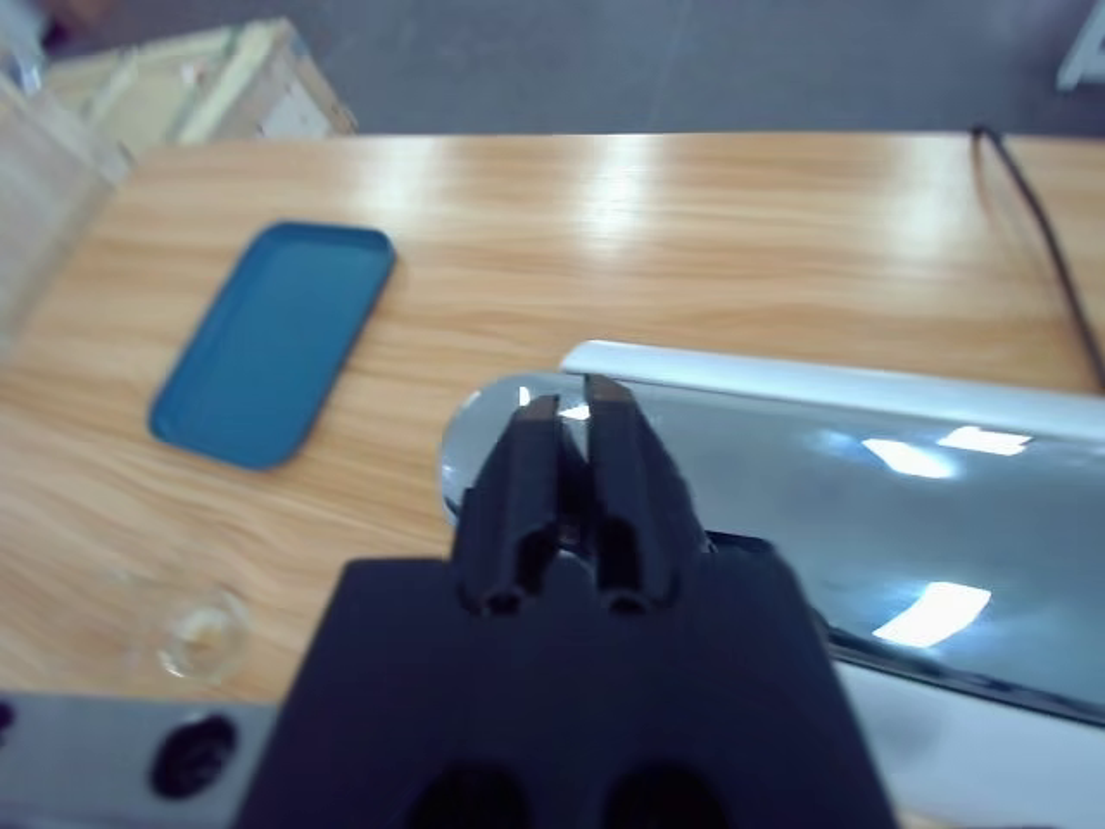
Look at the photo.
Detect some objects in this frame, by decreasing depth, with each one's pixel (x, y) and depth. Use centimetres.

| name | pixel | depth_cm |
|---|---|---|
| wooden crate | [258, 80] | 97.9 |
| wooden crate | [56, 173] | 73.4 |
| blue tray | [263, 361] | 46.8 |
| clear glass cup | [161, 619] | 38.8 |

